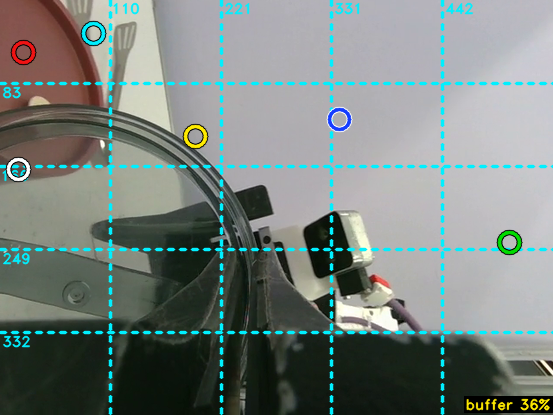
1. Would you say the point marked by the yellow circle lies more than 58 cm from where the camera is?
yes
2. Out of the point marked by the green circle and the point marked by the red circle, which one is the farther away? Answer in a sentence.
The point marked by the green circle is the more distant one.
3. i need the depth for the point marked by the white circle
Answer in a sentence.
It's about 14 cm away.
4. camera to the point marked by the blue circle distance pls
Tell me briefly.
82 cm from the camera.
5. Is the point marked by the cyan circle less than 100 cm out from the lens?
yes
